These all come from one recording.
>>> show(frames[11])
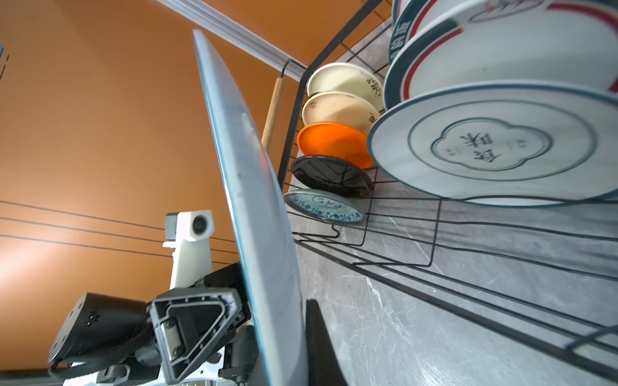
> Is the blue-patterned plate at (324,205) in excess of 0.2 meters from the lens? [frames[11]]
yes
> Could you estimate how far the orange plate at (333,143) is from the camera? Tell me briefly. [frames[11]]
Around 0.386 meters.
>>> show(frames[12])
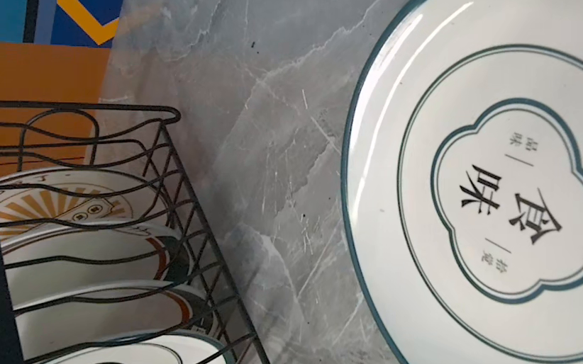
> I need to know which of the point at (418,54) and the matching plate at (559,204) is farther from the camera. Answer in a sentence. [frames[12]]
The point at (418,54) is farther.
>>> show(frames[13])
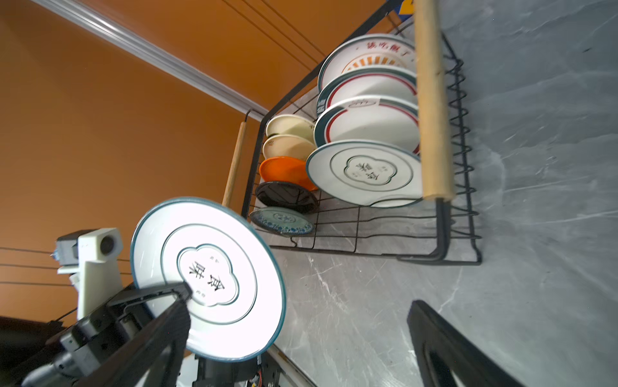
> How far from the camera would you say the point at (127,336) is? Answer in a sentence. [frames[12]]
The camera is 0.318 meters from the point at (127,336).
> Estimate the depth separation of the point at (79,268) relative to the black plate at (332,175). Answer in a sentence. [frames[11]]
It's 0.199 meters deeper.
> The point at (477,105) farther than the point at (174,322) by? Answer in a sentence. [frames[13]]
It's 0.230 meters farther away.
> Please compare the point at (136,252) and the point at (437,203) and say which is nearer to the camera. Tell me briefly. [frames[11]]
Closer: the point at (437,203)
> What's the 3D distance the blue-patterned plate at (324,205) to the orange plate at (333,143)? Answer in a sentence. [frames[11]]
My estimate is 0.103 meters.
